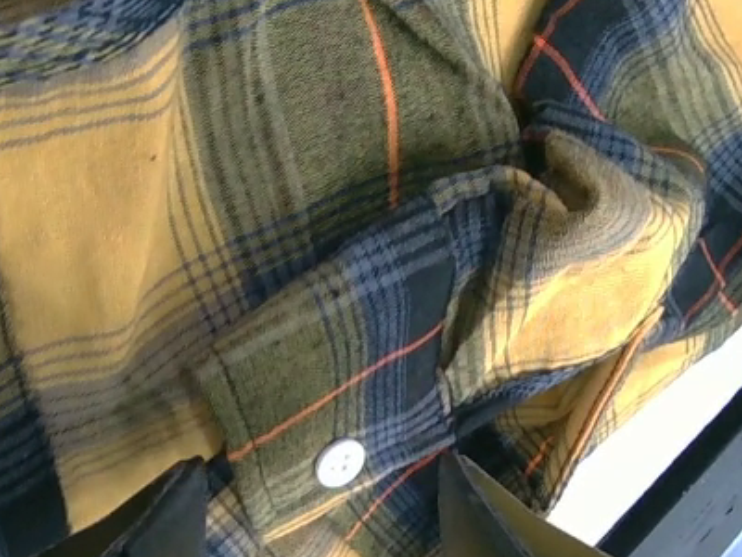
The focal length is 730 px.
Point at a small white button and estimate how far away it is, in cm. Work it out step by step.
Position in the image: (344, 459)
Opposite edges: (320, 482), (358, 444)
Span in the image = sqrt((358 - 320)**2 + (482 - 444)**2) = 54 px
Physical span ~ 1.2 cm
Depth = focal length * physical span / span in the image = 730 * 1.2 / 54 = 16.2 cm
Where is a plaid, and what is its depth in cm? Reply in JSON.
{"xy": [240, 203], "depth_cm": 13.6}
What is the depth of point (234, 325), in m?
0.134
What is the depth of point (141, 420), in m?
0.143
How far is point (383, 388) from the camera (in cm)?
16.0
